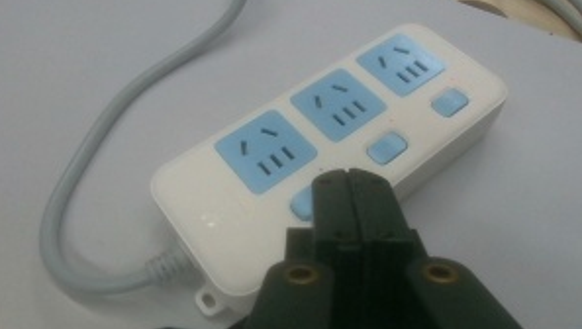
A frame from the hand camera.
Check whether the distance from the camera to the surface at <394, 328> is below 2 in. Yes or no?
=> No
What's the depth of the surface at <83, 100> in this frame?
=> Somewhere near 9.6 in.
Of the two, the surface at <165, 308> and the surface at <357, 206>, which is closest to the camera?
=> the surface at <357, 206>
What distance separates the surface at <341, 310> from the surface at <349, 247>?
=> I'd say 0.5 in.
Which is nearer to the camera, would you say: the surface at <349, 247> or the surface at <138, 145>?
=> The surface at <349, 247>, it seems.
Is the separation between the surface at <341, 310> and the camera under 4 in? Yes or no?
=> Yes
